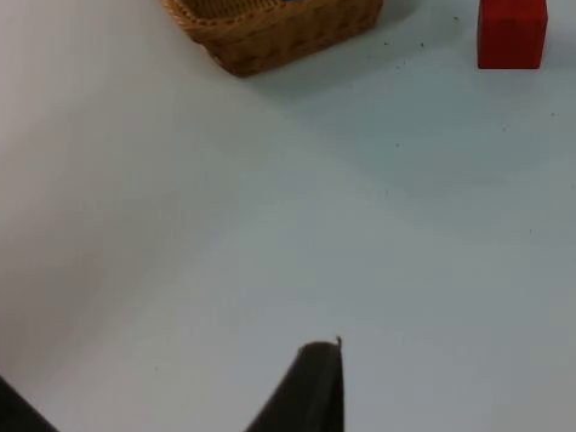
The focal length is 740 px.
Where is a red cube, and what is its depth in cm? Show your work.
Position in the image: (513, 6)
Edges: (478, 25), (546, 25)
Apparent size = 546 − 478 = 68 px
Real size ≈ 5.0 cm
Depth = focal length × real size ÷ apparent size = 740 × 5.0 ÷ 68 = 54.4 cm
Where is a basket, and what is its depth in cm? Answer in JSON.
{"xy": [224, 0], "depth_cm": 65.2}
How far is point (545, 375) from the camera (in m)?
0.420
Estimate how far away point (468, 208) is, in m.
0.501
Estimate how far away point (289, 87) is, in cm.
58.9
